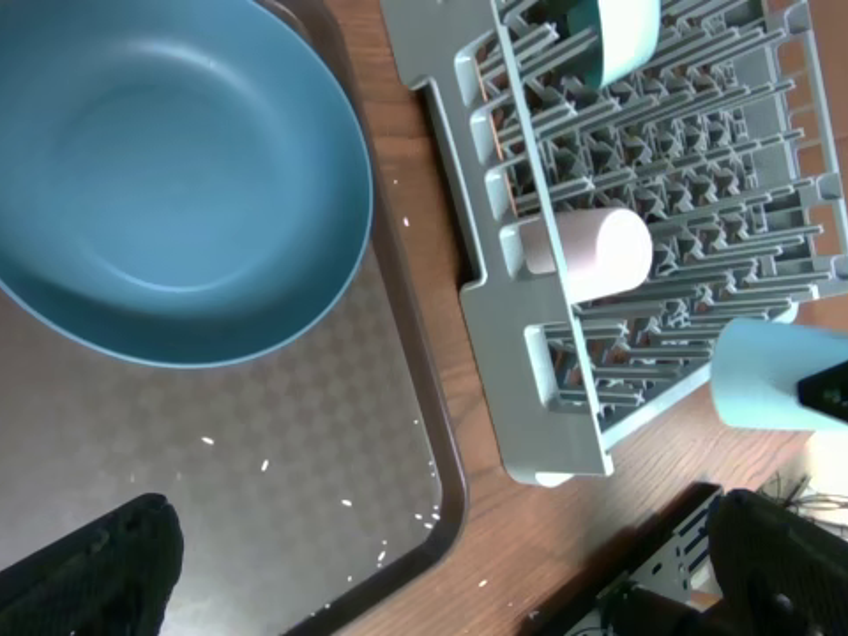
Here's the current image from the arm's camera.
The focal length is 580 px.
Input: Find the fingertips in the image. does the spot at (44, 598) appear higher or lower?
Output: lower
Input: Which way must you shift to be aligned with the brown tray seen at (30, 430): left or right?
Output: left
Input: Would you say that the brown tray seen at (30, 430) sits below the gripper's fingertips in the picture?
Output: no
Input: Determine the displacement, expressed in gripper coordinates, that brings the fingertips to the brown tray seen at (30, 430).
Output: 0.202 m to the left, then 0.101 m down, then 0.157 m forward
